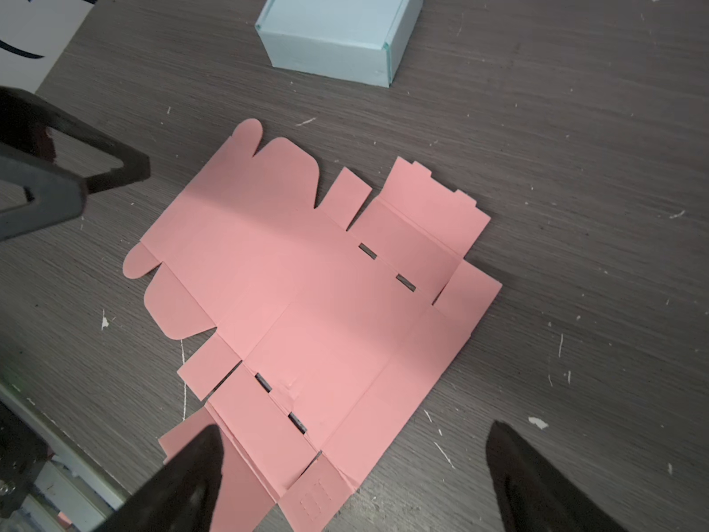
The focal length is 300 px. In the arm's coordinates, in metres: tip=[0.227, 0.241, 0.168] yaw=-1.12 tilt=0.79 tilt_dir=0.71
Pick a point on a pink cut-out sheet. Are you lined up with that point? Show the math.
Pink cut-out sheet: pixel (348, 342)
Going straight down, the gripper lands at: (401, 392)
Error right in the image ≈ -0.044 m
Error up in the image ≈ 0.037 m
Image right, in the arm's axes = (cos(yaw), sin(yaw)) = (cos(-1.12), sin(-1.12)) = (0.436, -0.900)
Image up, in the arm's axes = (-sin(yaw), cos(yaw)) = (0.900, 0.436)
Move = error right × image right + error up × image up = -0.044 × (0.436, -0.900) + 0.037 × (0.900, 0.436) = (0.014, 0.056) m
New position = tip + move = (0.227, 0.241) + (0.014, 0.056) = (0.241, 0.297) m
Distance to move = √(0.014² + 0.056²) = 0.058 m
Lined up (within 0.02 m)? 0.058 ≥ 0.02, so no
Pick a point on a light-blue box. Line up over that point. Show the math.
Light-blue box: pixel (342, 39)
Going straight down, the gripper lands at: (401, 392)
Error right in the image ≈ -0.038 m
Error up in the image ≈ 0.304 m
Image right, in the arm's axes = (cos(yaw), sin(yaw)) = (cos(-1.12), sin(-1.12)) = (0.436, -0.900)
Image up, in the arm's axes = (-sin(yaw), cos(yaw)) = (0.900, 0.436)
Move = error right × image right + error up × image up = -0.038 × (0.436, -0.900) + 0.304 × (0.900, 0.436) = (0.257, 0.167) m
New position = tip + move = (0.227, 0.241) + (0.257, 0.167) = (0.484, 0.408) m
Distance to move = √(0.257² + 0.167²) = 0.306 m
Lined up before moving (within 0.02 m)? 0.306 ≥ 0.02, so no
